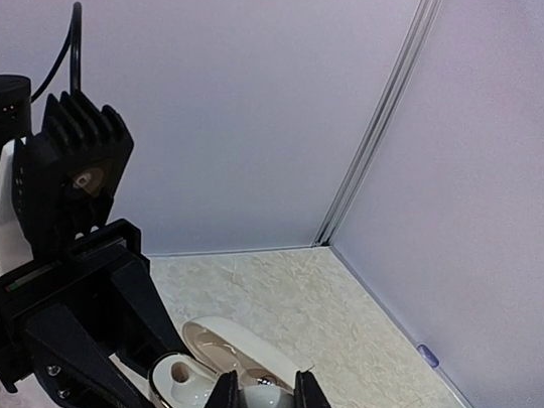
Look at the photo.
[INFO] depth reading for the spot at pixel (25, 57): 34.9 cm
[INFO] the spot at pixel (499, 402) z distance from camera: 46.9 cm
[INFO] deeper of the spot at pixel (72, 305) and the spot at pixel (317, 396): The spot at pixel (72, 305)
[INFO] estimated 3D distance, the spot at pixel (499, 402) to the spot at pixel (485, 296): 21.1 cm
